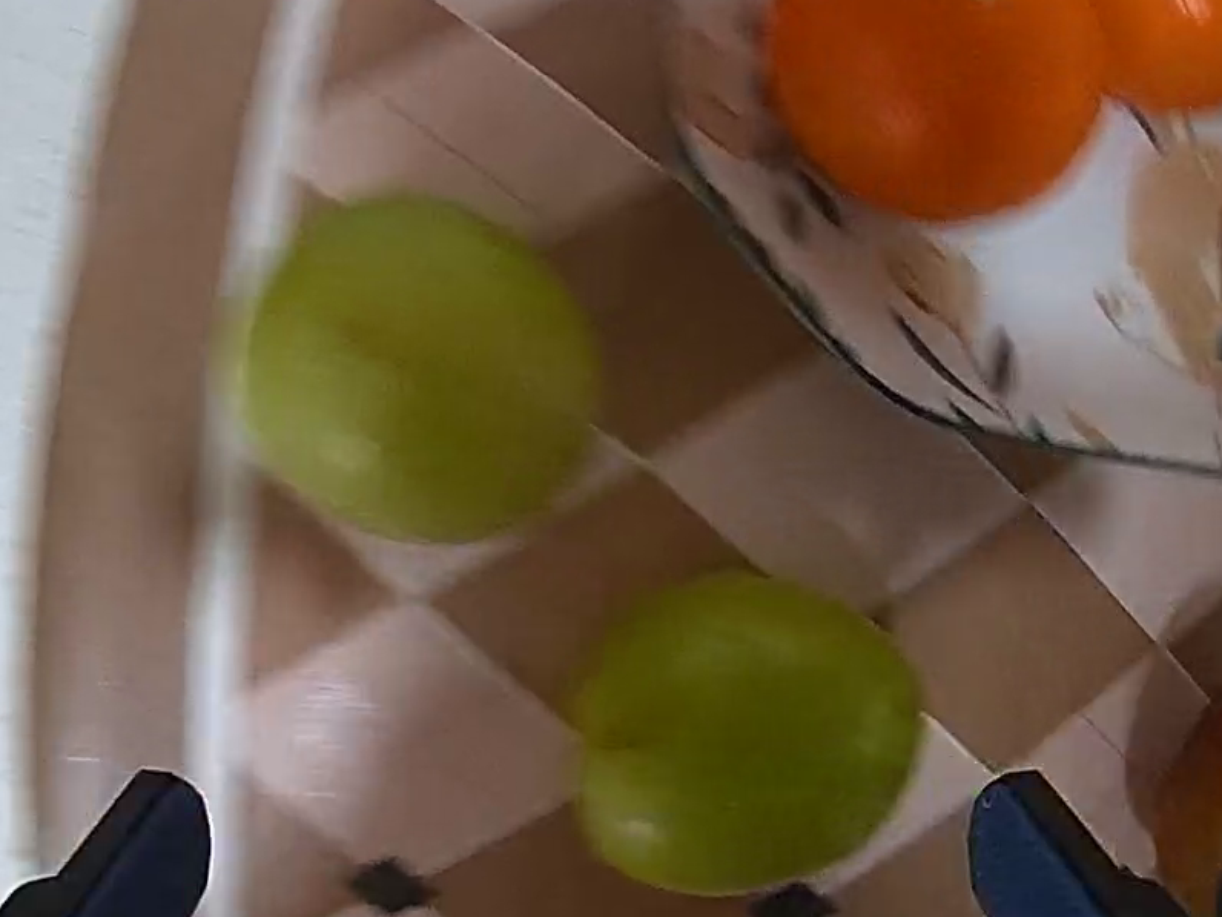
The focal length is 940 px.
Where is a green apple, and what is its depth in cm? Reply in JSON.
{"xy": [743, 719], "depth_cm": 13.3}
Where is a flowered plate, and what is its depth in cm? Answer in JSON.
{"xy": [1084, 317], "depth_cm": 17.6}
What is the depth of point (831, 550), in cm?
18.0
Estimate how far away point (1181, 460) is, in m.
0.155
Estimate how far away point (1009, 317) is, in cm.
17.3
